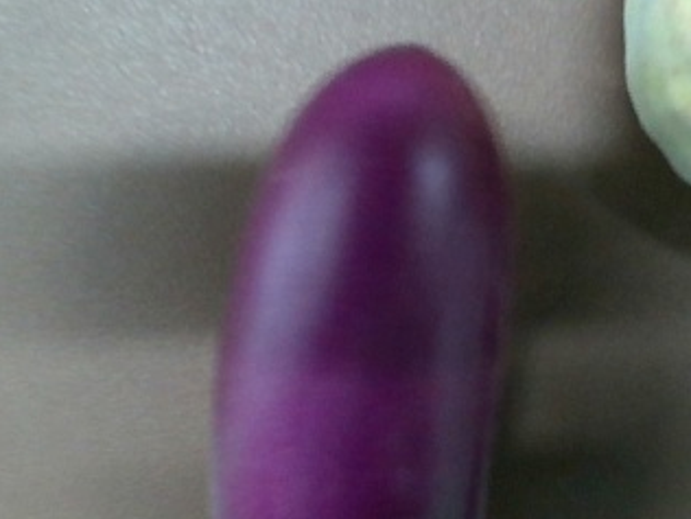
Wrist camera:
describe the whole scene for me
a shiny purple eggplant with a rounded tip lies on a plain grayish-brown surface, running off the bottom of the photo. part of a pale green, rounded object shows at the upper right edge. broad soft shadows fall across the surface, and the picture is a bit blurry.
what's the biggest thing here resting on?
a plain grayish-brown surface
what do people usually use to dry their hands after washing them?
a towel
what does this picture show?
a close-up of a glossy purple eggplant on a grayish-brown surface, with a bit of something pale green at the right edge.
I'd like to know which is nearer the camera: the eggplant at <366, 421> or point <565, 88>.
The eggplant at <366, 421>.
